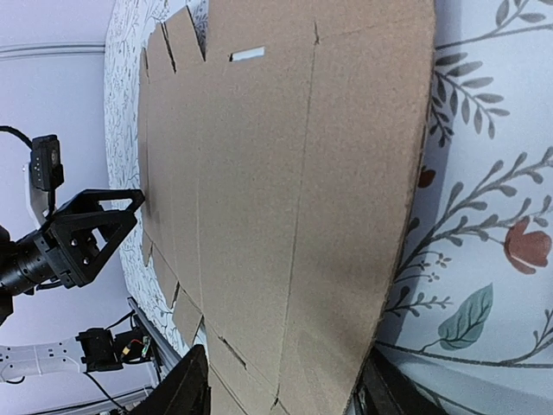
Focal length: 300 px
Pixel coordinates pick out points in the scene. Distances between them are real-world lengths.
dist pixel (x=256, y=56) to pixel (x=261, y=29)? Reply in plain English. Straight line: 0.012 meters.
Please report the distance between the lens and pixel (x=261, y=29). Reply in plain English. About 0.111 meters from the camera.
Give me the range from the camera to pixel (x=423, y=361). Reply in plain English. The depth is 0.074 meters.
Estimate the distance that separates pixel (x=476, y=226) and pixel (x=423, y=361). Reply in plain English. ~0.045 meters
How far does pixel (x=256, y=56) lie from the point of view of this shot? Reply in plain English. The depth is 0.116 meters.
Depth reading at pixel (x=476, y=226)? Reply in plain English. Its depth is about 0.060 meters.
